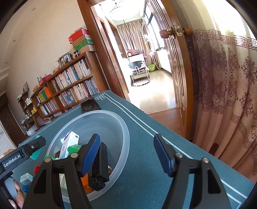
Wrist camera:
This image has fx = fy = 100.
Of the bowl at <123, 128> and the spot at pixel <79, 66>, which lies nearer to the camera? bowl at <123, 128>
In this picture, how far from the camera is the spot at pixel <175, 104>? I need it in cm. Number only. 151.3
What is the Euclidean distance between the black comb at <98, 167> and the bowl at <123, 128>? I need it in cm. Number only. 8.1
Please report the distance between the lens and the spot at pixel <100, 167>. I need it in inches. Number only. 4.3
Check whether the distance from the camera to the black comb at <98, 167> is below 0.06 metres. no
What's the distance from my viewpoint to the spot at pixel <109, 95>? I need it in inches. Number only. 17.8
